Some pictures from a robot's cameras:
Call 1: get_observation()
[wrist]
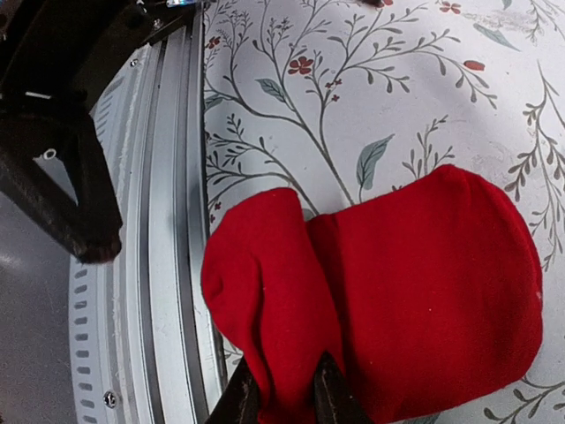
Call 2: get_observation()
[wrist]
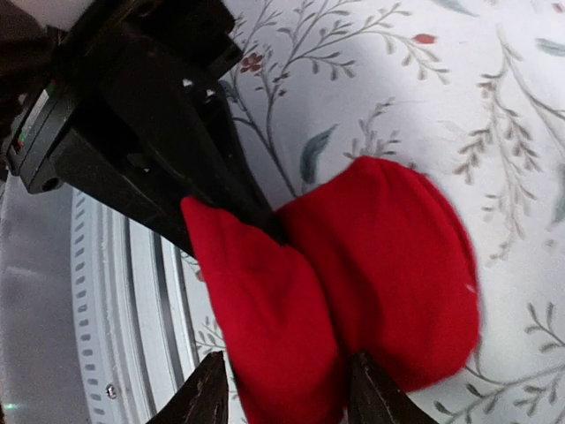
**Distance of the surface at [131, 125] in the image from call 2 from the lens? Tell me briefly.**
Roughly 7.5 centimeters from the viewpoint.

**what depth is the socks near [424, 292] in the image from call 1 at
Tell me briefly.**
It's 9.1 centimeters away.

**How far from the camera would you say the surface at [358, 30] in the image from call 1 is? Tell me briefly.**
Roughly 15.5 centimeters.

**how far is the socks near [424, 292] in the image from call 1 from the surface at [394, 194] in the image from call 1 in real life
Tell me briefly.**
It's about 3.9 centimeters.

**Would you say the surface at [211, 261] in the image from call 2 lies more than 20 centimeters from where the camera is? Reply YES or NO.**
NO

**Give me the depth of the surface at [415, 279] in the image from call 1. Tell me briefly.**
9.4 centimeters.

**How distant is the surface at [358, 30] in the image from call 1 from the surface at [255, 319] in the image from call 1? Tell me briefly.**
Somewhere around 16.6 centimeters.

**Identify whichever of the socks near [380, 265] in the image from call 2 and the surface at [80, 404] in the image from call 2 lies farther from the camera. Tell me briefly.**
The surface at [80, 404] in the image from call 2.

